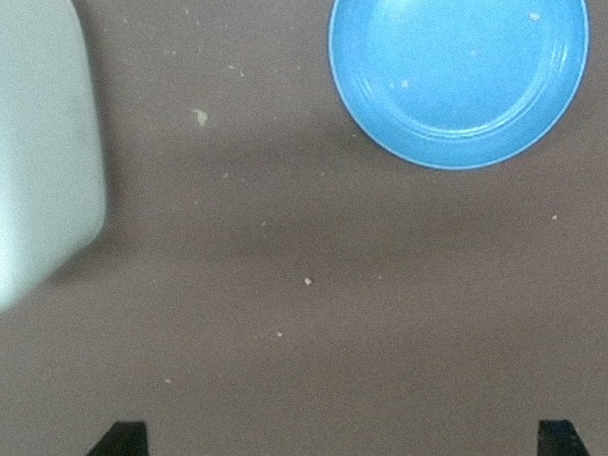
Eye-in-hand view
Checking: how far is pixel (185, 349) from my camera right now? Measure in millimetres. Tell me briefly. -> Looks like 623 mm.
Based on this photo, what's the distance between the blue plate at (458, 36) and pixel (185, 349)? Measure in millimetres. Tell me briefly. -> Straight line: 366 mm.
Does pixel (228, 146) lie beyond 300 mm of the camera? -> yes
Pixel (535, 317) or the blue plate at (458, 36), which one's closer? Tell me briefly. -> That's the blue plate at (458, 36).
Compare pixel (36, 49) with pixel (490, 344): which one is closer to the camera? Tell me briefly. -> The closer one is pixel (36, 49).
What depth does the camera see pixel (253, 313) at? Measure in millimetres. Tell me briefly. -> Roughly 605 mm from the viewpoint.
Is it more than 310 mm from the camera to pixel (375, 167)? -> yes
